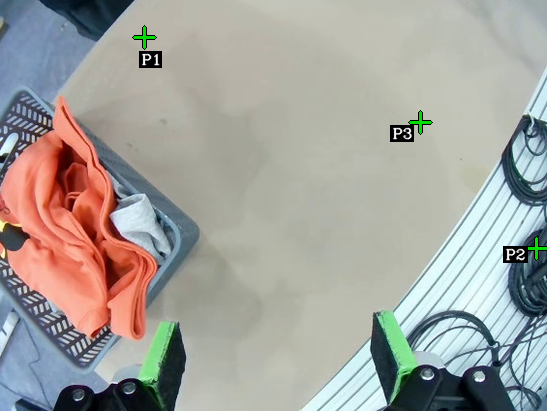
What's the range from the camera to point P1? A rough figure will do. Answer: 463 mm.
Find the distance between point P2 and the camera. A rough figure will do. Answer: 561 mm.
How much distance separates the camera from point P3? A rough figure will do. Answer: 450 mm.
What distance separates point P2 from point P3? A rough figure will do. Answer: 396 mm.
